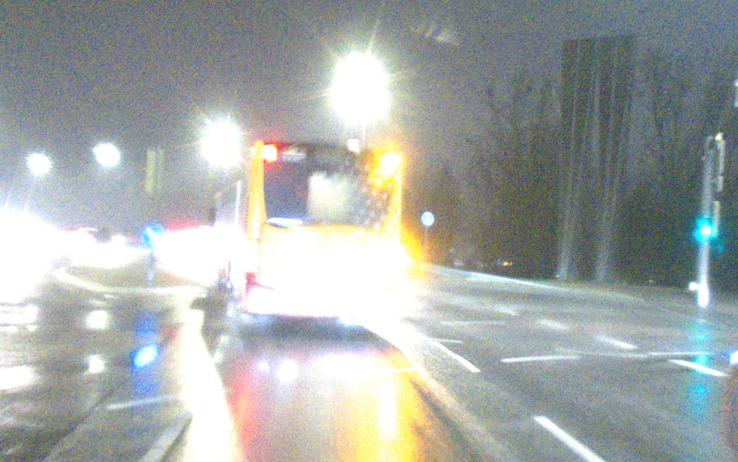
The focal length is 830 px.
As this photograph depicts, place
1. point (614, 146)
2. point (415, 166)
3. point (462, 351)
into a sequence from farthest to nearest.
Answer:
point (614, 146) > point (415, 166) > point (462, 351)

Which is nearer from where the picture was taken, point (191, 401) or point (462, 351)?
point (191, 401)

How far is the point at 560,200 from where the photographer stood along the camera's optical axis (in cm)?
4226

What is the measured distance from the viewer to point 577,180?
4223cm

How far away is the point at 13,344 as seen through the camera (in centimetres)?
1122

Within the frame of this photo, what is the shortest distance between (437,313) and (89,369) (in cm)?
1018

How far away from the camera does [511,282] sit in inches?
1196

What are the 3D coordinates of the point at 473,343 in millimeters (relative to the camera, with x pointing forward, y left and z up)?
(13750, -1744, -1787)

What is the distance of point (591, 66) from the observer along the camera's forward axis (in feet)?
139

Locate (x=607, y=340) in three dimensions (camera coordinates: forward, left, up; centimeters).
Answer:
(1471, -431, -187)

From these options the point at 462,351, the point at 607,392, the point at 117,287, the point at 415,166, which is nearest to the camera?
the point at 607,392

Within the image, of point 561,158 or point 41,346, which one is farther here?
point 561,158

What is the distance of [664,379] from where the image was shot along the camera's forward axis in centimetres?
1022

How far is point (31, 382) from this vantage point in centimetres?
863

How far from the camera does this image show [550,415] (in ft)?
25.4

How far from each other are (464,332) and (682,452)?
935cm

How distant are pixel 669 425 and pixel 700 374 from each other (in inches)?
130

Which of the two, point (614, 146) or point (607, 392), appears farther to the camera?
point (614, 146)

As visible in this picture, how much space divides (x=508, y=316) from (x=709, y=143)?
12.9 metres

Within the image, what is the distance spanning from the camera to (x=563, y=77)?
42.9 m

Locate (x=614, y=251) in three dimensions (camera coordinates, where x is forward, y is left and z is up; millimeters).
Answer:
(40980, -12311, -953)

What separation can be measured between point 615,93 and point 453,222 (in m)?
10.3

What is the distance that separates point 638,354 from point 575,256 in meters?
30.2
